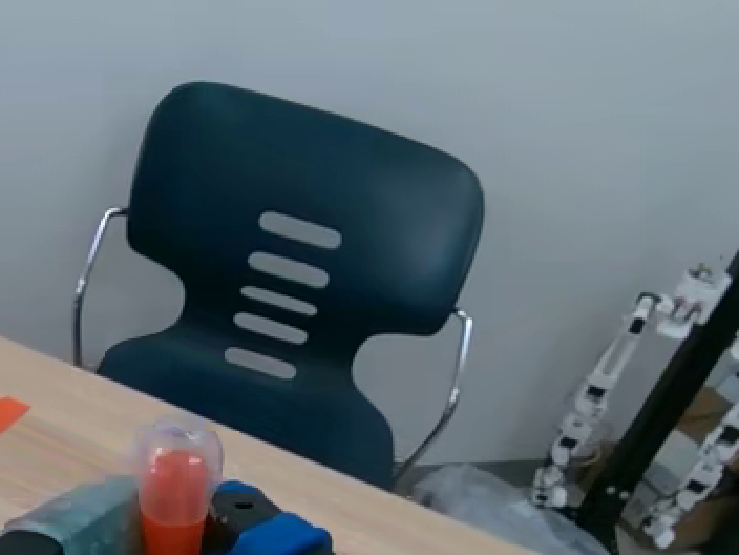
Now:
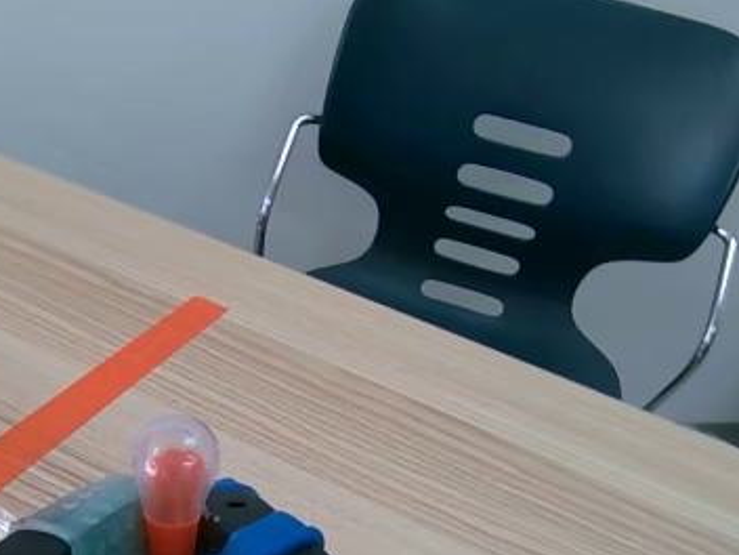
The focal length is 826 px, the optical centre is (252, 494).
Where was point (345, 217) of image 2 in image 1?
[154, 294]
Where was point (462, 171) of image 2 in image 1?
[253, 257]
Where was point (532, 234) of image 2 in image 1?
[314, 310]
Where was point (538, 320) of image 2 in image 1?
[325, 382]
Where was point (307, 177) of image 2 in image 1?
[118, 261]
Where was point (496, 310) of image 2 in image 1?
[290, 373]
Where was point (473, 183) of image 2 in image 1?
[262, 268]
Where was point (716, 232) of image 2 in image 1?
[456, 313]
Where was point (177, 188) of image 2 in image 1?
[0, 261]
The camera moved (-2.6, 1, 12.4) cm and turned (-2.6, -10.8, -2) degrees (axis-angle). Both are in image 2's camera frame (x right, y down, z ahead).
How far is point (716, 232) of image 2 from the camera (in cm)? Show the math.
In image 1: (456, 313)
Lens distortion: too large to triangulate
Depth by eye ≈ 87.5 cm
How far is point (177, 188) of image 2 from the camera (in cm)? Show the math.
In image 1: (0, 261)
Lens distortion: small
Corrected for the turn = (0, 261) rotated by (2.6, 10.8, 2) degrees = (169, 224)
Disparity in y = 224 − 188 = 36 px
Pixels from centre = 224 − 494 = -270 px
Depth = (focal length × move down − pixels from centre × move ahead) / disparity = (826 × 1 − (-270) × 12.4) / 36 = (826 − (-3348)) / 36 = 4174 / 36 = 115.9 cm
